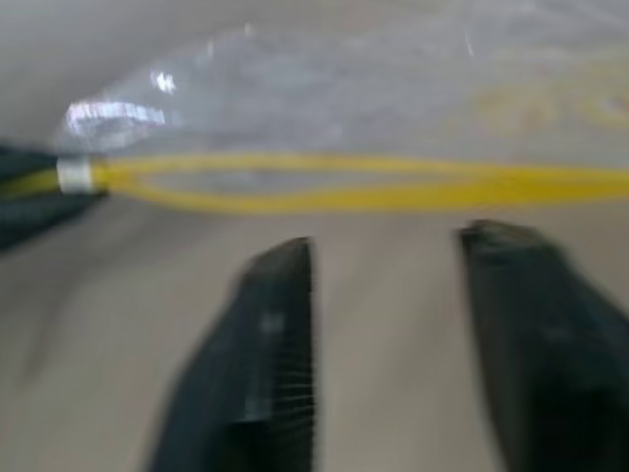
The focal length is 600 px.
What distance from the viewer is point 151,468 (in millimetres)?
64

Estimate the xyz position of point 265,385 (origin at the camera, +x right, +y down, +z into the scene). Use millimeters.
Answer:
(-5, 16, 66)

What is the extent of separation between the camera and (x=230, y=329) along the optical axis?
73mm

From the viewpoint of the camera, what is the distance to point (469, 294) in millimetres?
90

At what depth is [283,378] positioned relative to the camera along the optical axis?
0.226ft

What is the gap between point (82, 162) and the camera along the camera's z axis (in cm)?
20.2

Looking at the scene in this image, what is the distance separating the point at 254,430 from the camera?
0.064m

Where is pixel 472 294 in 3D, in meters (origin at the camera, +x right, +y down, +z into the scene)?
(0.023, 0.008, 0.088)

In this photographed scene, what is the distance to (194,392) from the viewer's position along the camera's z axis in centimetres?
6.7

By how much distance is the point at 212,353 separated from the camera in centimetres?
7.1

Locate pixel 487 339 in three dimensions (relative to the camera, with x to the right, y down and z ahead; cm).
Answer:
(2.3, 1.4, 7.9)

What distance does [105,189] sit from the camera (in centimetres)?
20.6
